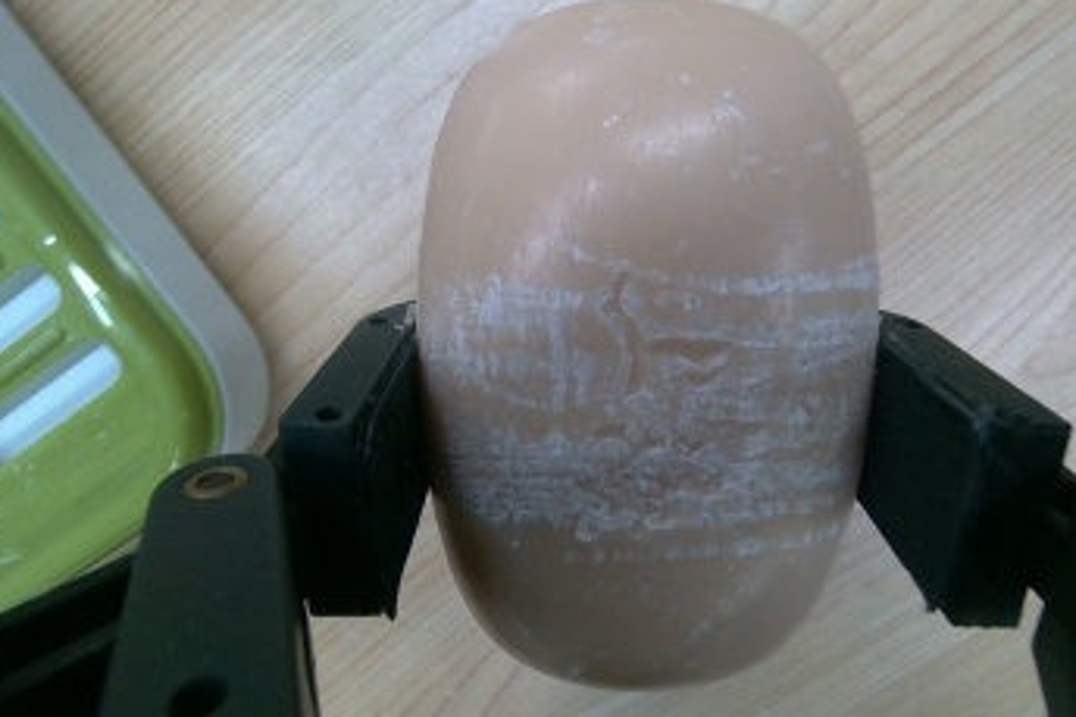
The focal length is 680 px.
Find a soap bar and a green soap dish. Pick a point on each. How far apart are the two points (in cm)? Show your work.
Soap bar: at (652, 273), depth: about 6.5 cm
Green soap dish: at (86, 367), depth: about 13.6 cm
Difference across the image: about 10.6 cm
Depth difference = 13.6 - 6.5 = 7.1 cm
Straight-line distance = sqrt(difference across the image^2 + depth difference^2) = sqrt(10.6^2 + 7.1^2) = 12.8 cm
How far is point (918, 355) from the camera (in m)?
0.077
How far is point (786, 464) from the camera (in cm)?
7.1
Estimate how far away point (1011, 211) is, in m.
0.133
